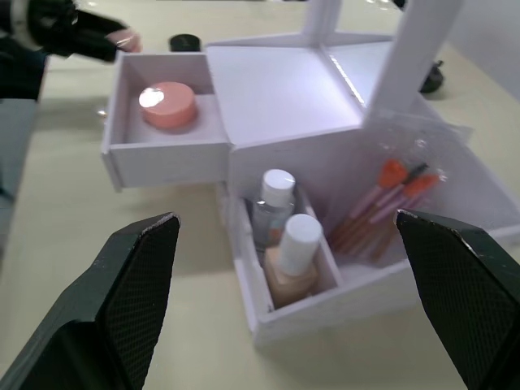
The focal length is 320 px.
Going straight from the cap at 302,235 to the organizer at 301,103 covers 0.14 meters.
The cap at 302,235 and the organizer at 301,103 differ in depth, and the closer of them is the cap.
